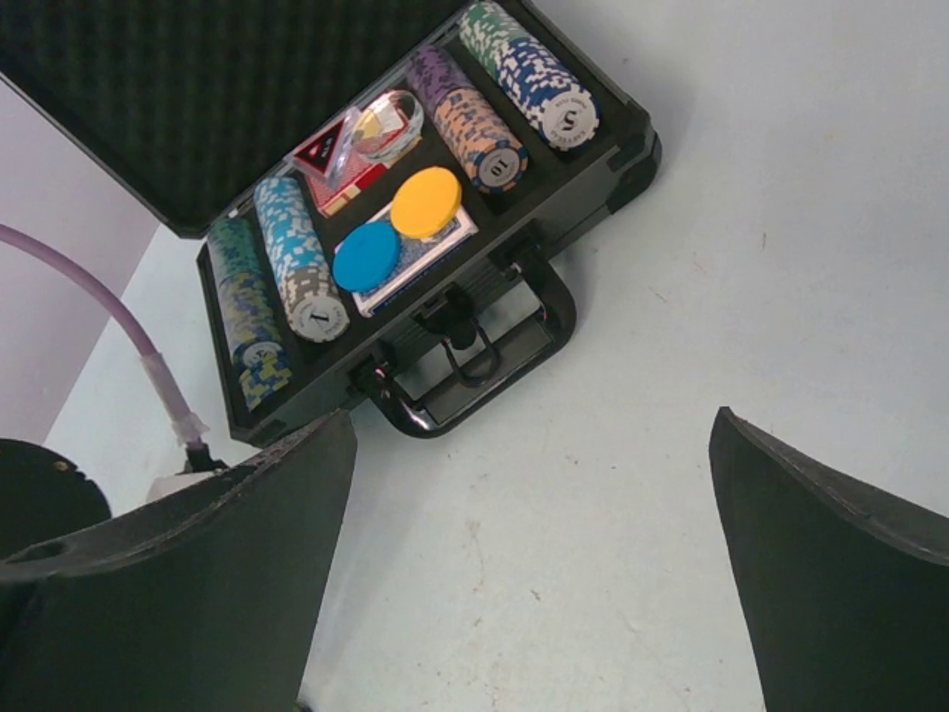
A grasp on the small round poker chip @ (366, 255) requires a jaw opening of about 5.0cm.
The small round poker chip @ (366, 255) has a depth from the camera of 41.1cm.
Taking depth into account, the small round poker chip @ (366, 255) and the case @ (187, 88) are 22.0cm apart.
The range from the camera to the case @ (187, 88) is 48.1cm.
